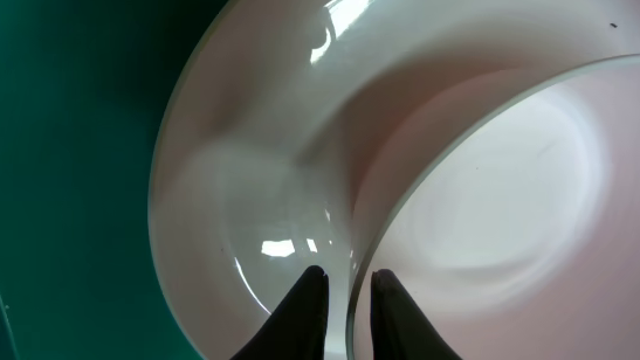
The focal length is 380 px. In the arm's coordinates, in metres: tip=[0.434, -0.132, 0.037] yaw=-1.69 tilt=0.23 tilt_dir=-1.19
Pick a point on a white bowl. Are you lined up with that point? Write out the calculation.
White bowl: pixel (369, 21)
Going straight down, the gripper lands at: (328, 220)
Offset right in the image ≈ 0.013 m
Offset up in the image ≈ 0.062 m
Image right, in the arm's axes = (cos(yaw), sin(yaw)) = (cos(-1.69), sin(-1.69)) = (-0.119, -0.993)
Image up, in the arm's axes = (-sin(yaw), cos(yaw)) = (0.993, -0.119)
Move = offset right × image right + offset up × image up = 0.013 × (-0.119, -0.993) + 0.062 × (0.993, -0.119) = (0.060, -0.020) m
New position = tip + move = (0.434, -0.132) + (0.060, -0.020) = (0.494, -0.152) m
Distance to move = √(0.060² + (-0.020)²) = 0.063 m
Lined up (within 0.02 m)? 0.063 ≥ 0.02, so no
